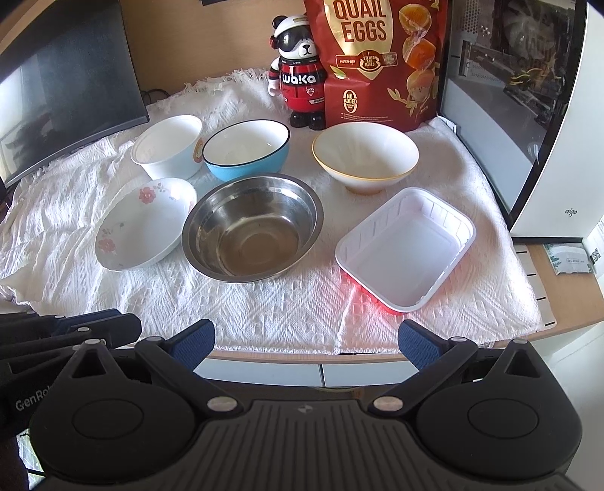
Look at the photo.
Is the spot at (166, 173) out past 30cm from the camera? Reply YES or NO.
YES
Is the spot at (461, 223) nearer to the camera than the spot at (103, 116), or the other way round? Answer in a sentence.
Between the spot at (103, 116) and the spot at (461, 223), the lens is nearest to the spot at (461, 223).
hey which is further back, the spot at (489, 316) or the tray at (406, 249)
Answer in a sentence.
Out of the spot at (489, 316) and the tray at (406, 249), the one further from the camera is the tray at (406, 249).
